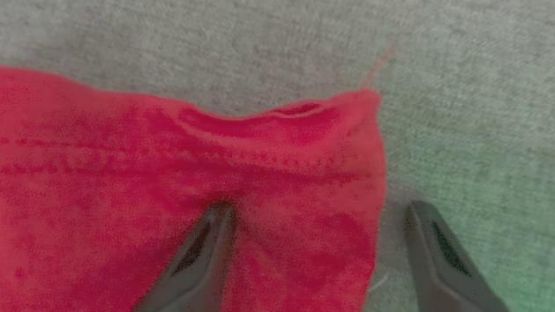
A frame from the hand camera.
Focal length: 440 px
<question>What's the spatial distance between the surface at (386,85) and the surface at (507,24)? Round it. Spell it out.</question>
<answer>four centimetres</answer>
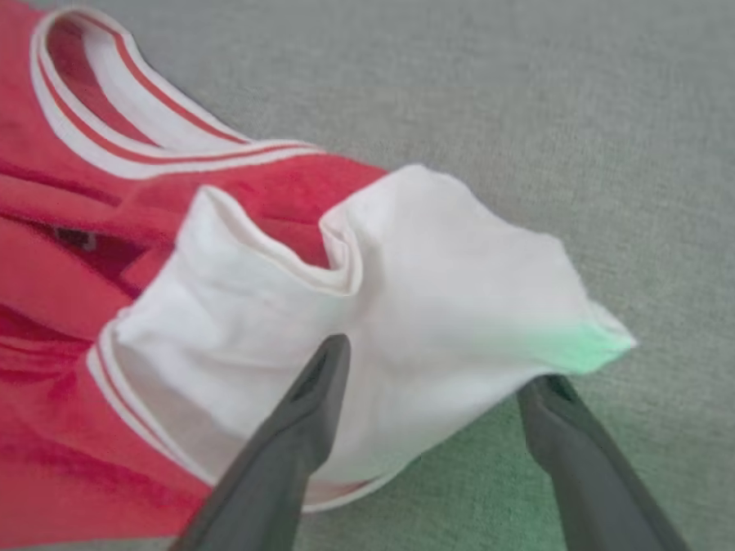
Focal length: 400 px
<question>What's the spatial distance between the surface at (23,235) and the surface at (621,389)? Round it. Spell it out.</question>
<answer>nineteen centimetres</answer>
